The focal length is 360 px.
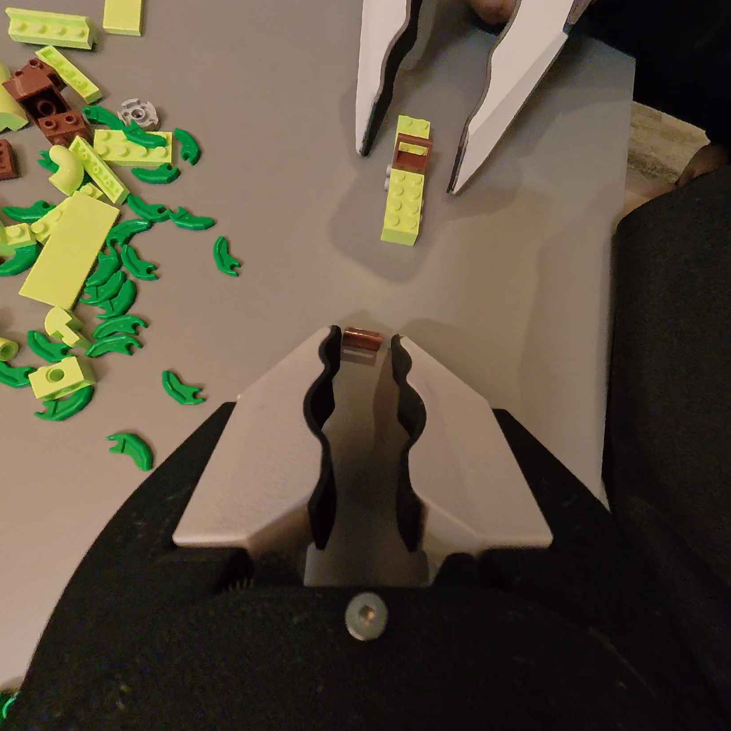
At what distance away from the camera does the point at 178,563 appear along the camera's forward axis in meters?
0.060

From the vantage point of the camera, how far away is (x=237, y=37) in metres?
0.191

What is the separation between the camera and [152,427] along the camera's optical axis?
0.459ft

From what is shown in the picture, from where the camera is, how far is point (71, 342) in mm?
137

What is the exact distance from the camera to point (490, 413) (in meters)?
0.092

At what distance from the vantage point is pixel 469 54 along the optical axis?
20.8 cm

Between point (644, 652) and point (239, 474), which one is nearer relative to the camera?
point (644, 652)

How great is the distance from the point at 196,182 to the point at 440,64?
5.93 inches

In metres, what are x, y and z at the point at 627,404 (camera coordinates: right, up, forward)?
(0.115, -0.017, 0.154)

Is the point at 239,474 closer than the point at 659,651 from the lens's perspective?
No

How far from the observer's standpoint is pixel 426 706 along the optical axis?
41 millimetres

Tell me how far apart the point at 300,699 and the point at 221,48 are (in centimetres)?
25.7

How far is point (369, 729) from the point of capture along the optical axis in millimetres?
40

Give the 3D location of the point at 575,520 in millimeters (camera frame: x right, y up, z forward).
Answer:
(39, -29, 66)

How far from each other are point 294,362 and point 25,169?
15.7 cm

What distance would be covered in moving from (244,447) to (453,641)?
0.056 meters

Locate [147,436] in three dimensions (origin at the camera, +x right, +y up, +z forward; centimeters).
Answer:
(-8.3, -2.8, 13.9)

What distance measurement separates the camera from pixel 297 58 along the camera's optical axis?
0.193 metres

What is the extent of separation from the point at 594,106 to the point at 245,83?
0.642 feet

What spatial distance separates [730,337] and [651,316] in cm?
2.7

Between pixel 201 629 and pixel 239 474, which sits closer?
pixel 201 629
